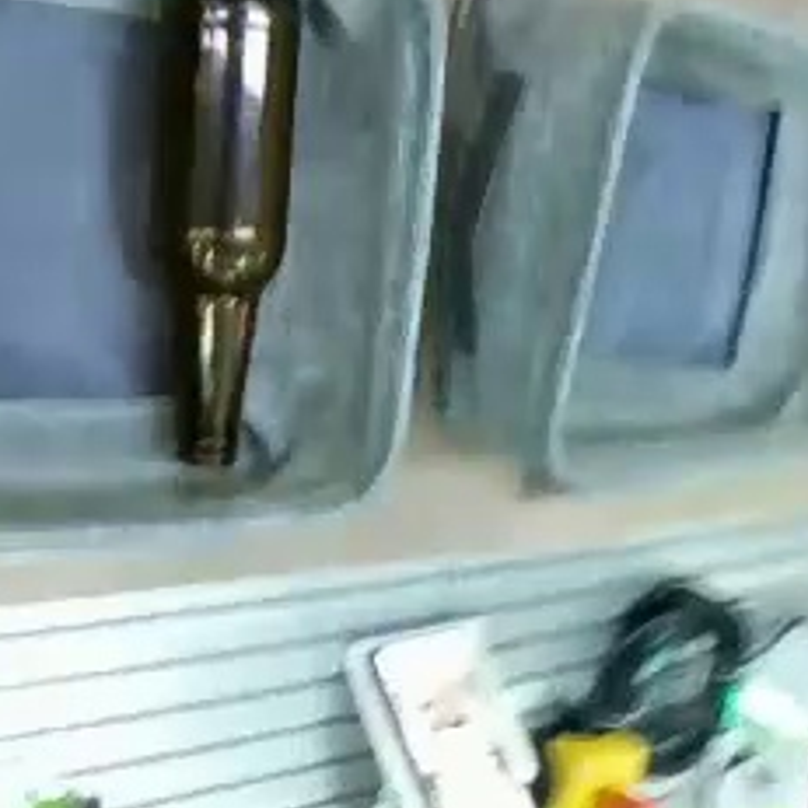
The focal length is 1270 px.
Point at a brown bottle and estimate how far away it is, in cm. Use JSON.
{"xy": [229, 29], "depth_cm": 45.5}
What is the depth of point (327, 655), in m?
0.797
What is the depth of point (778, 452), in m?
0.681
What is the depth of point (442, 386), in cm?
61.3
